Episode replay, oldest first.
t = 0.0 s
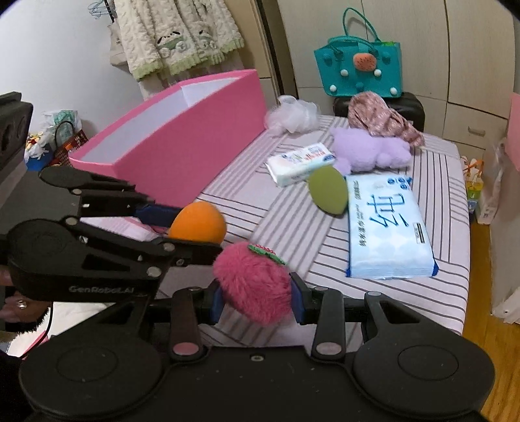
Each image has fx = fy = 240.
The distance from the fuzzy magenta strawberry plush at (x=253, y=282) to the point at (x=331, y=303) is 5.1 centimetres.
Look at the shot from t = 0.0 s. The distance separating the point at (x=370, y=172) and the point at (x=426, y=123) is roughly 88.5 centimetres.
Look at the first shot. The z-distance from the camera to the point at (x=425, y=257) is 16.2 centimetres.
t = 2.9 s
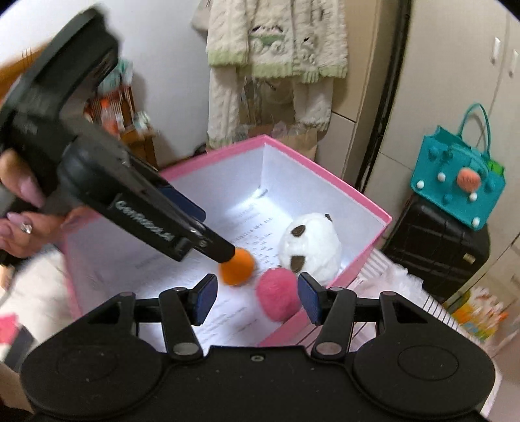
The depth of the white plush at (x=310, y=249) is 25.1 centimetres.
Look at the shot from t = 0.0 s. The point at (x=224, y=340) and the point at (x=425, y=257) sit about 17.4 centimetres from each other.
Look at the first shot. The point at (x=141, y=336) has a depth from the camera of 6.8 centimetres.
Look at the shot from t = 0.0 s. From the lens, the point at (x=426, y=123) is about 79.5 centimetres away.
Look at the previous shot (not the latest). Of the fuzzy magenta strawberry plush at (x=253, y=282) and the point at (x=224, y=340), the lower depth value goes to the fuzzy magenta strawberry plush at (x=253, y=282).
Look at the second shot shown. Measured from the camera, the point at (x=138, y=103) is 105.2 centimetres away.
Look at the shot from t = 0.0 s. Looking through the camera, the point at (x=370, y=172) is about 26.4 centimetres away.
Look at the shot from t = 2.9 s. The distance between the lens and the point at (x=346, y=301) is 9.3 centimetres.
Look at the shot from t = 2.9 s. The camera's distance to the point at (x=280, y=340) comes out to 20.6 centimetres.
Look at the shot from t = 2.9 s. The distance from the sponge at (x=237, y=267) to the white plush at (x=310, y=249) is 8.1 centimetres.
